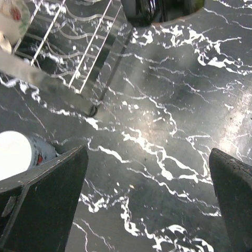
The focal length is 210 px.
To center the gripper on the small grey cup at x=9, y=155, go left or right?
left
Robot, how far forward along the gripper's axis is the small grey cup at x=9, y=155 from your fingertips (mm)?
70
